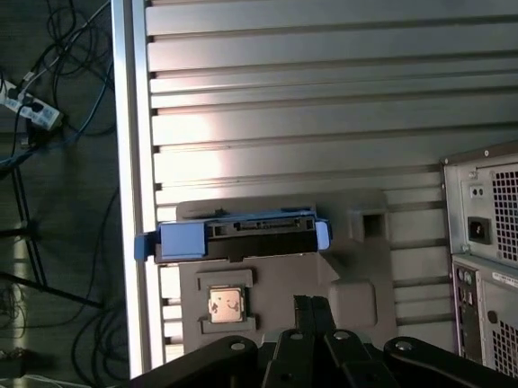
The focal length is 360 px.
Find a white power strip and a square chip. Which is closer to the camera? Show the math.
White power strip: at (49, 118), depth ≈ 117.4 cm
Square chip: at (227, 300), depth ≈ 34.8 cm
Comparison: 34.8 < 117.4
Closer to the camera: square chip
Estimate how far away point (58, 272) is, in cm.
117.2
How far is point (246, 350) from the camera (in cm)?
10.3
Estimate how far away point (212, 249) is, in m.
0.217
